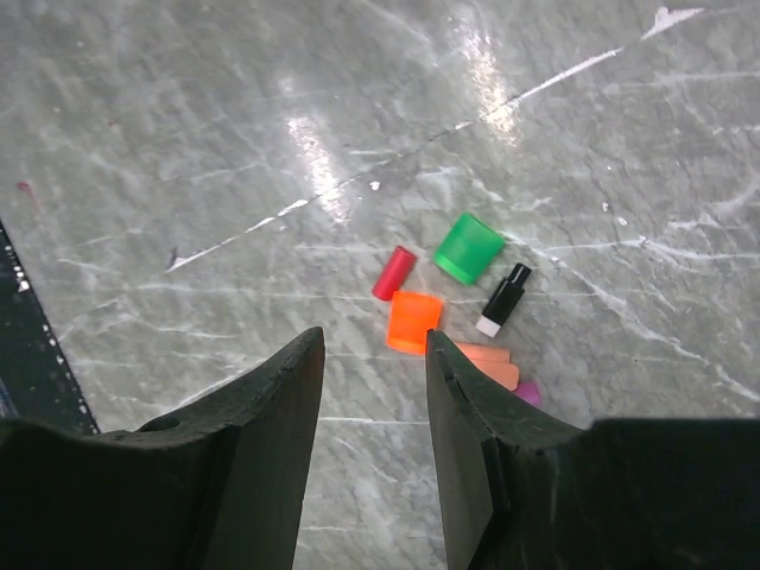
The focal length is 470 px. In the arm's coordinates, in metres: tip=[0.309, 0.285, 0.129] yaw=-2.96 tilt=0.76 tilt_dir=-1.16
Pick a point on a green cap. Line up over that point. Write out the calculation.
Green cap: at (470, 246)
Spot straight below the gripper: (425, 287)
Gap right in the picture ≈ 0.026 m
Gap up in the picture ≈ 0.025 m
Picture right, in the arm's axes = (cos(yaw), sin(yaw)) = (cos(-2.96), sin(-2.96)) = (-0.984, -0.181)
Picture up, in the arm's axes = (-sin(yaw), cos(yaw)) = (0.181, -0.984)
Move = gap right * picture right + gap up * picture up = 0.026 * (-0.984, -0.181) + 0.025 * (0.181, -0.984) = (-0.021, -0.029) m
Target = tip + move = (0.309, 0.285) + (-0.021, -0.029) = (0.288, 0.256) m
Distance to move = sqrt((-0.021)^2 + (-0.029)^2) = 0.036 m
Lined up to begin with (within 0.02 m)? 0.036 >= 0.02, so no
